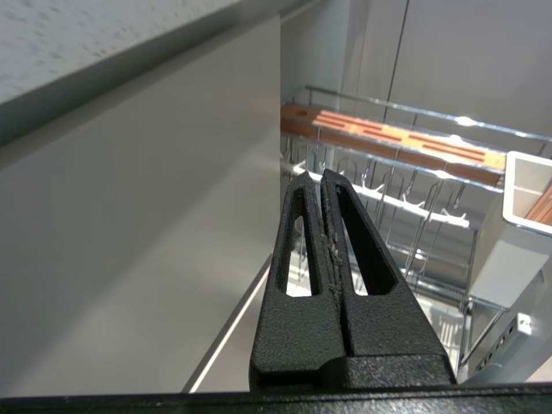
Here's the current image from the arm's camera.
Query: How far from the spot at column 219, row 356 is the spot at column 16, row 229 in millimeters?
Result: 347 millimeters.
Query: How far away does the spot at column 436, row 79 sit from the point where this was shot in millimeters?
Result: 652 millimeters.
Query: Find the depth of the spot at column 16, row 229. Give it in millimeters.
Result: 177 millimeters.
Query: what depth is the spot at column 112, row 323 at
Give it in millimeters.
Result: 265 millimeters.
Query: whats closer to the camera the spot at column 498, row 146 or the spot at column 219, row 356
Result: The spot at column 219, row 356.
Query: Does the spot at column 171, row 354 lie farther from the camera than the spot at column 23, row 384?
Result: Yes.
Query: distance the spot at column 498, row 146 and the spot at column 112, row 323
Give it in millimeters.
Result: 693 millimeters.
